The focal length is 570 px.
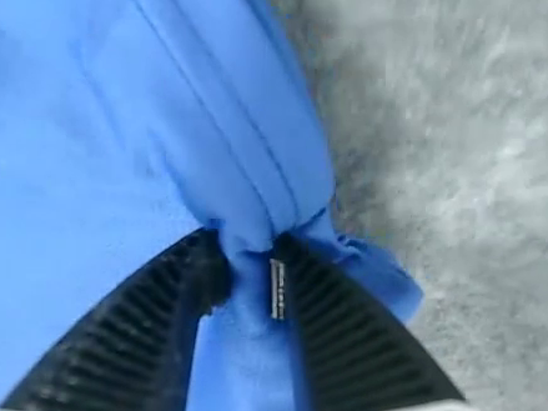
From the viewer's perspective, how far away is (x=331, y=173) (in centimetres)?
12.4

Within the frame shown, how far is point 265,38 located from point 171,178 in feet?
0.123

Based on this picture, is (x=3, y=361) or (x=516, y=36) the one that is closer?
(x=516, y=36)

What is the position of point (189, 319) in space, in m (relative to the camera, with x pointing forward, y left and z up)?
(0.110, 0.016, -0.022)

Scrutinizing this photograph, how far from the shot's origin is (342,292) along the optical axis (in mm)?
109

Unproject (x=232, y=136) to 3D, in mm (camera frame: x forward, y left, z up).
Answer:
(121, 9, 15)

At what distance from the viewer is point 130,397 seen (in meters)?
0.089

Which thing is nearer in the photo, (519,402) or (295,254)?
(295,254)

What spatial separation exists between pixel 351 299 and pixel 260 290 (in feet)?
0.104

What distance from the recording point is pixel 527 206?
141mm

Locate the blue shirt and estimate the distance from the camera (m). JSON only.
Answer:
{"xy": [36, 66], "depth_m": 0.127}

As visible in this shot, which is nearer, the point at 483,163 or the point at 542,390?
the point at 483,163

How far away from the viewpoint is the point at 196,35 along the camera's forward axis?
0.375 feet

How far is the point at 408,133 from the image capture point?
13.4cm

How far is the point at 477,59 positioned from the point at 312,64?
37 mm

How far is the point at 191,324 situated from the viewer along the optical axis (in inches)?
4.36

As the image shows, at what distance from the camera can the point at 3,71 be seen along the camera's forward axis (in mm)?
128

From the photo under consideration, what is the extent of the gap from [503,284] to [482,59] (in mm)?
61
